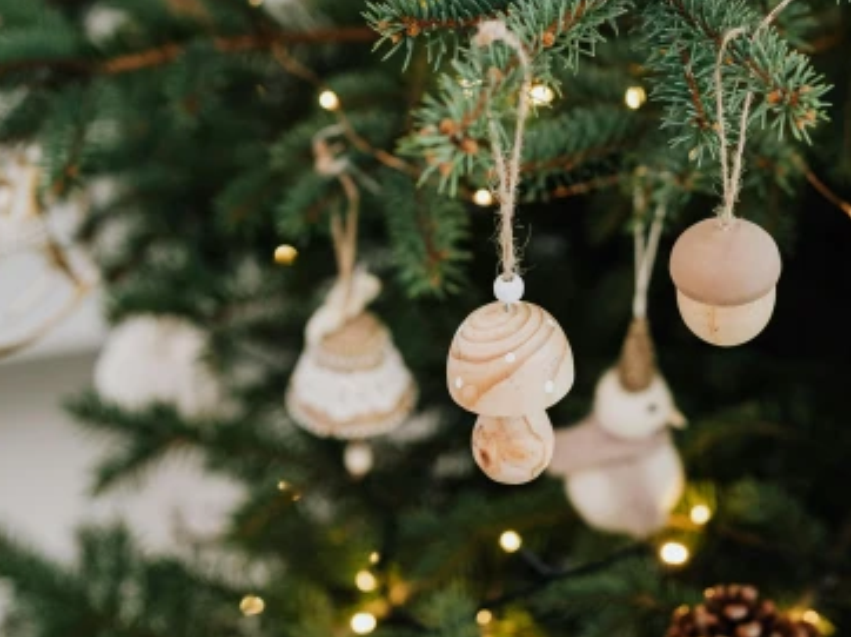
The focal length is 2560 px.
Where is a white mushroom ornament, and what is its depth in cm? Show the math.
Pixel: (511, 381)
Endpoints: (508, 276), (513, 485)
Apparent size = sqrt((513 - 508)^2 + (485 - 276)^2) = 209 px
True size ≈ 5.2 cm
Distance from the camera = focal length * true size / apparent size = 2560 * 5.2 / 209 = 63.7 cm
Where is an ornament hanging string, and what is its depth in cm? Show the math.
Pixel: (516, 142)
Endpoints: (501, 19), (508, 280)
Apparent size = sqrt((508 - 501)^2 + (280 - 19)^2) = 261 px
True size ≈ 6.7 cm
Distance from the camera = focal length * true size / apparent size = 2560 * 6.7 / 261 = 65.7 cm
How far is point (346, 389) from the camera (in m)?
0.84
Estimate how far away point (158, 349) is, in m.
1.01
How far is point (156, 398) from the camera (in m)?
1.00
